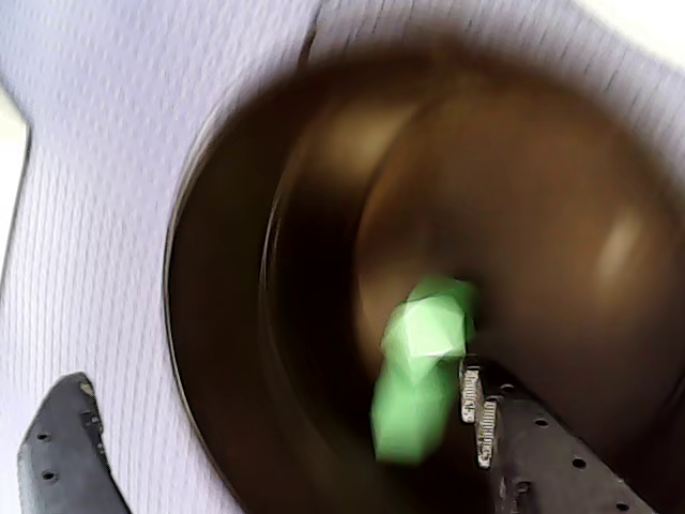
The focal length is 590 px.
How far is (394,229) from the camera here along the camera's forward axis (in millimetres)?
200

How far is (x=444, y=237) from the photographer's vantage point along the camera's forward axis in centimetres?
19.4

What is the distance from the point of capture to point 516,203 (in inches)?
7.31

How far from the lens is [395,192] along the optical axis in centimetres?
19.8

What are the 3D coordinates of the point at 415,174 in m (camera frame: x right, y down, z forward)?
(0.010, -0.026, 0.195)

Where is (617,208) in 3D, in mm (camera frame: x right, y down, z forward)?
(75, -14, 176)

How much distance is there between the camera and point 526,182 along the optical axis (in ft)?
0.61

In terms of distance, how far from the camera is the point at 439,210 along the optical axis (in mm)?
194

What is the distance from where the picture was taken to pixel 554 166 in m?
0.18

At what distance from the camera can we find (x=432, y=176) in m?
0.19

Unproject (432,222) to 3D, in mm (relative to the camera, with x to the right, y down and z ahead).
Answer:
(16, -10, 195)

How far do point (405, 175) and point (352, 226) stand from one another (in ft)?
0.08

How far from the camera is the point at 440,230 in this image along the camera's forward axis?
0.638 feet
